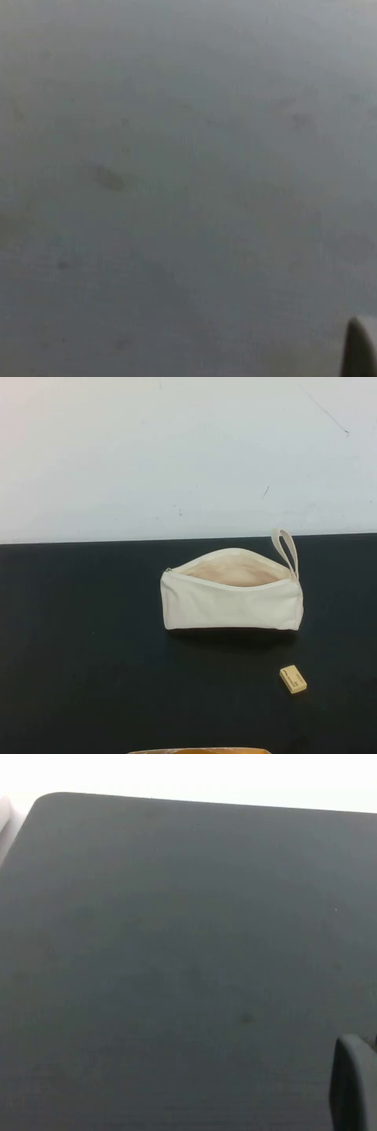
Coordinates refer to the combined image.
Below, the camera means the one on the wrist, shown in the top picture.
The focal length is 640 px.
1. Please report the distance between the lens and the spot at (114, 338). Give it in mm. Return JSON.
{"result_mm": 266}
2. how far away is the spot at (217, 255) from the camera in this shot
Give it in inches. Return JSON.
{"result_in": 12.2}
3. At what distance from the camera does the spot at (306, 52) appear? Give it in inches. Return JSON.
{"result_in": 18.7}
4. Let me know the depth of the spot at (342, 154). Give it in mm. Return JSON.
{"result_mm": 392}
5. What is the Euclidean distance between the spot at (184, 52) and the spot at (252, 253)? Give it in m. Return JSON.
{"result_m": 0.180}
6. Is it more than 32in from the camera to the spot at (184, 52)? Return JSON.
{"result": false}
